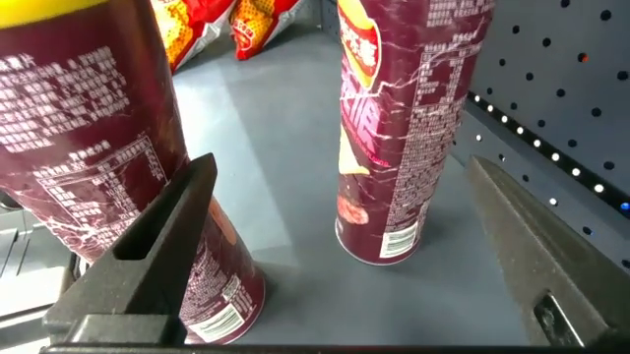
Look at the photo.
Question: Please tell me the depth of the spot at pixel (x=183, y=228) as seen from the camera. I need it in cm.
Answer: Around 9.4 centimetres

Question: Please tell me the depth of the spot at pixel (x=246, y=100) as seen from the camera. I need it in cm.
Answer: Around 40.6 centimetres

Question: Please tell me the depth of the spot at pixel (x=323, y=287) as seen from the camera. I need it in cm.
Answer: Around 23.5 centimetres

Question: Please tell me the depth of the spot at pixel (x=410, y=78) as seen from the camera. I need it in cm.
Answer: Around 12.1 centimetres

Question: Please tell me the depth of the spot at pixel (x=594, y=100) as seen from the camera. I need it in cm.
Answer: Around 20.2 centimetres

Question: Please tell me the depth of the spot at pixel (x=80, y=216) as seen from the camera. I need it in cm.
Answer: Around 10.0 centimetres

